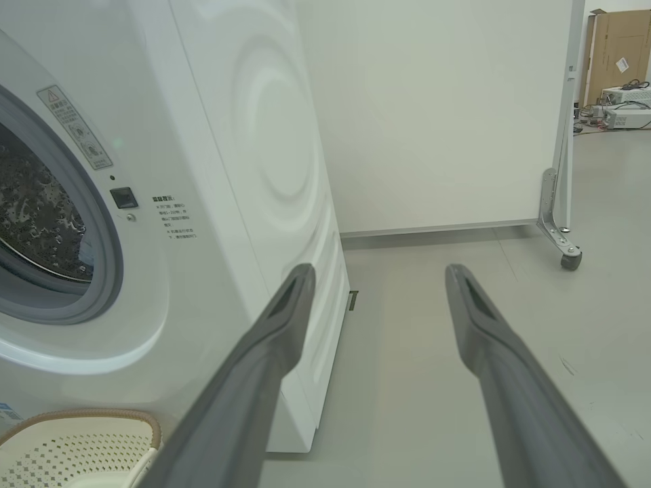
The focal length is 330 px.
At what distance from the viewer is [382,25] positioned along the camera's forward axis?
82.6 cm

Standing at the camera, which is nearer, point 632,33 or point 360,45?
point 360,45

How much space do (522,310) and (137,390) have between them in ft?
2.616

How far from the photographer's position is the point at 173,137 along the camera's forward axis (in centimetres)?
31.3

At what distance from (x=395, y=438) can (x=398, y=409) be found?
0.197ft

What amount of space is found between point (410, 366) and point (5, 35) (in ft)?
2.405

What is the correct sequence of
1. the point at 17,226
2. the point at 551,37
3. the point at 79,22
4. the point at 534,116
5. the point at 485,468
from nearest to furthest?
the point at 79,22, the point at 485,468, the point at 17,226, the point at 551,37, the point at 534,116

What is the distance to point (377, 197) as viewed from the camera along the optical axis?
1045 millimetres

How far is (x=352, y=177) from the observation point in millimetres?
1032

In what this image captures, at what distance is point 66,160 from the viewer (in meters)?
0.361

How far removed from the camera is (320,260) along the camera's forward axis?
677 millimetres

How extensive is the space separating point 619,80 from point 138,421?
164.65 inches

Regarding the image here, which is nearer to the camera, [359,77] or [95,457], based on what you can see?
[95,457]

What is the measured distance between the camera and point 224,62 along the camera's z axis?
1.272 ft

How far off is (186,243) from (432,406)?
509 mm

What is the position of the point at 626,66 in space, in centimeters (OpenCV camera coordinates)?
(271.5, -162.9, 273.7)

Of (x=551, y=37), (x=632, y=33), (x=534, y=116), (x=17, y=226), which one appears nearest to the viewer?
(x=17, y=226)

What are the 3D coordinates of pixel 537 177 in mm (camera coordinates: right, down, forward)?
(619, -198, 921)

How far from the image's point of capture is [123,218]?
38.6cm

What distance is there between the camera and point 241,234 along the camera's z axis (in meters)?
0.395

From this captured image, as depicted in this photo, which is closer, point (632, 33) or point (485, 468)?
point (485, 468)

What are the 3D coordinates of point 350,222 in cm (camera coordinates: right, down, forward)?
(8.0, -7.2, 110.7)

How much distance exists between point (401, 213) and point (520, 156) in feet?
1.241
